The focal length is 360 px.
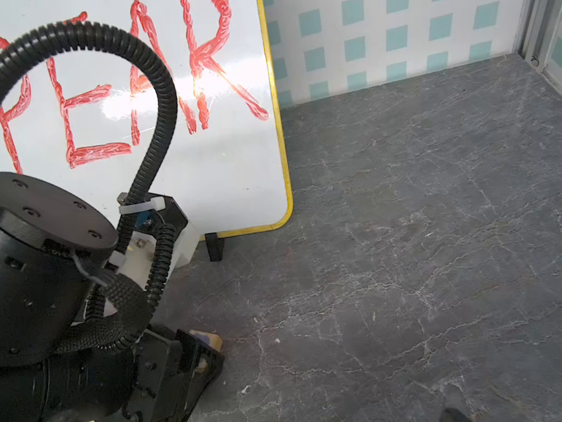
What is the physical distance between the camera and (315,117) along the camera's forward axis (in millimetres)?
543

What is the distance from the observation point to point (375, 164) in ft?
1.476

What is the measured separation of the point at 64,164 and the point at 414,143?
0.411 m

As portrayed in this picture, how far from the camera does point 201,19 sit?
35.7cm

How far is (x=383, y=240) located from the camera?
37.2cm

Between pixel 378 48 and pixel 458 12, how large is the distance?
4.44 inches

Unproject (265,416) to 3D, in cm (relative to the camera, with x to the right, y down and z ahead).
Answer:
(-1.3, 15.3, 27.8)

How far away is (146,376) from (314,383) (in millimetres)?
136

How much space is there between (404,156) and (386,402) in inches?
10.75

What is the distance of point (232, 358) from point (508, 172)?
1.099ft

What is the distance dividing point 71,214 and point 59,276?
0.104 feet

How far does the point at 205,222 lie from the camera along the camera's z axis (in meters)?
0.394

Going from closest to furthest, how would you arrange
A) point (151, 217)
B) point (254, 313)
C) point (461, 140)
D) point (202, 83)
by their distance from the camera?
point (151, 217), point (254, 313), point (202, 83), point (461, 140)

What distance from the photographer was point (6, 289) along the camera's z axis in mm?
141

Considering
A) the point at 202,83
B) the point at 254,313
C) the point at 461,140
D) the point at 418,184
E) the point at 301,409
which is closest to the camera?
the point at 301,409

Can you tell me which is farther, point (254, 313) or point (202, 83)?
point (202, 83)

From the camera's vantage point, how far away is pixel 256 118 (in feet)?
1.213

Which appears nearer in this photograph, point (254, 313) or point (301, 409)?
point (301, 409)

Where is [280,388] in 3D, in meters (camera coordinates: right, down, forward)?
(-0.001, 0.137, 0.291)

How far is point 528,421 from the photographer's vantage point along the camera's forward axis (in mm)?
246

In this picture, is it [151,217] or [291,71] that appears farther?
[291,71]

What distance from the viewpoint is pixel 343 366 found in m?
0.294

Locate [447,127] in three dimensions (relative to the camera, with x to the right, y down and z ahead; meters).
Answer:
(0.204, -0.095, 0.465)
